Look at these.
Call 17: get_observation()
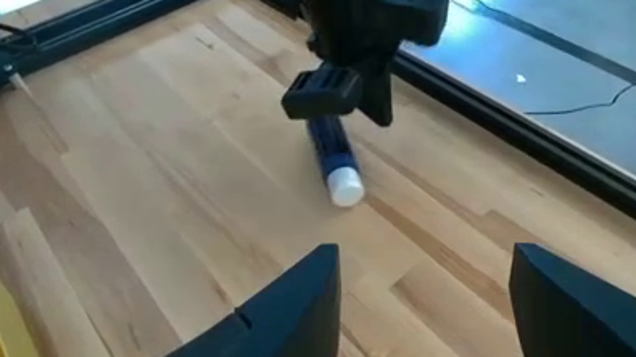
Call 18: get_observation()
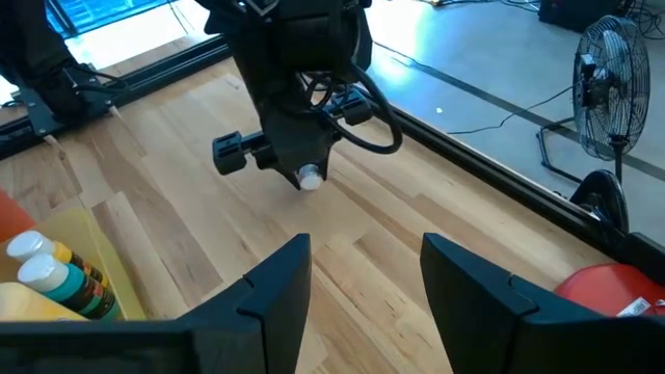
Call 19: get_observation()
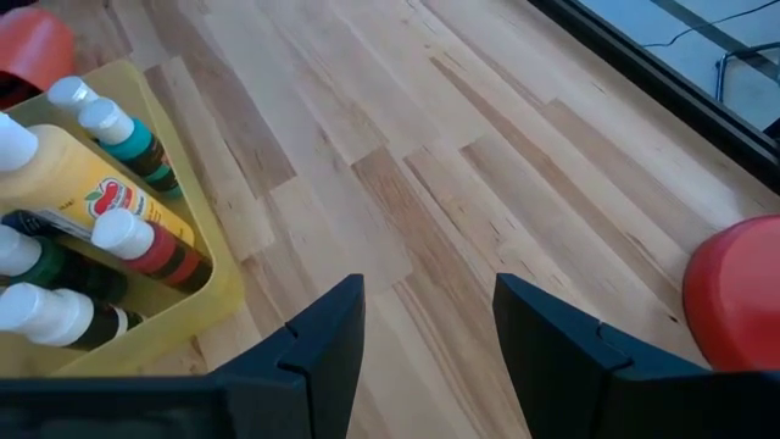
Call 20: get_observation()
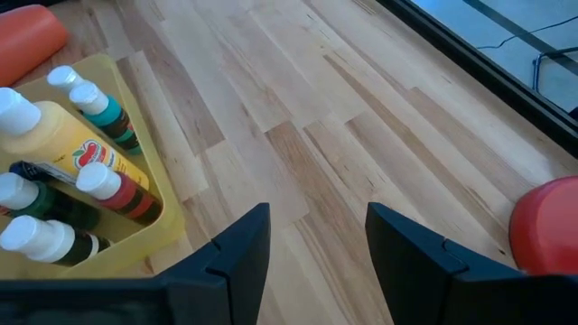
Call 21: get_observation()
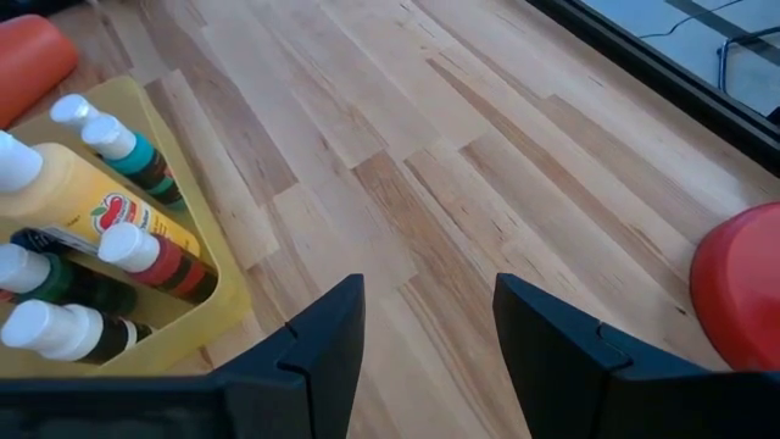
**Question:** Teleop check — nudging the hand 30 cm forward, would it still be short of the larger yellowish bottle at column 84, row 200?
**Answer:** Nope.

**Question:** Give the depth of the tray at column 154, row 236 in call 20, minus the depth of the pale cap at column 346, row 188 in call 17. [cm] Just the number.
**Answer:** -16.1

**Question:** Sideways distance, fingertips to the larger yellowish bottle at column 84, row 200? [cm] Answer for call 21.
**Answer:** left by 19.7

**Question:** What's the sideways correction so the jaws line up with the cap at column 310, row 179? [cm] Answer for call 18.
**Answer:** left by 4.5

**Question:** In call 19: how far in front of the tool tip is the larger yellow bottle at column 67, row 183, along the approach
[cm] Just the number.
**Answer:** 11.9

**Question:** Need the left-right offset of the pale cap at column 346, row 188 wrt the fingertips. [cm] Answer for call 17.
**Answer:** left by 4.2

